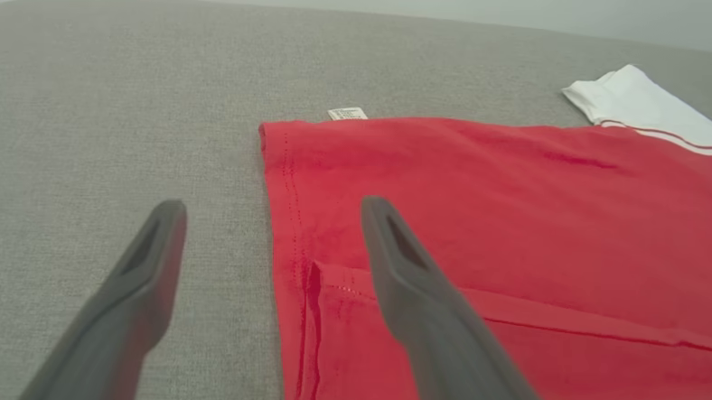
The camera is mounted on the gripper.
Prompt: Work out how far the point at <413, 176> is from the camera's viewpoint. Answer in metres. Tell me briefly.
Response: The point at <413, 176> appears at a camera distance of 0.293 m.

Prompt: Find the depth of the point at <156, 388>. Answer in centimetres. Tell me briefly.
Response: Relative to the camera, the point at <156, 388> sits at a depth of 19.1 cm.

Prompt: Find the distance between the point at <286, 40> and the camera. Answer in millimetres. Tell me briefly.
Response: Looking through the camera, the point at <286, 40> is about 394 mm away.

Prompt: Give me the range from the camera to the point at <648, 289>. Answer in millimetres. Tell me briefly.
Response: From the viewpoint of this photo, the point at <648, 289> is 282 mm away.

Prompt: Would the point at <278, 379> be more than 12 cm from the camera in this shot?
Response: Yes.

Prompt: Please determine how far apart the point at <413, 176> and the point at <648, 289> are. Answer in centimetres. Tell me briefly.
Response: The Euclidean distance from the point at <413, 176> to the point at <648, 289> measures 14.8 cm.

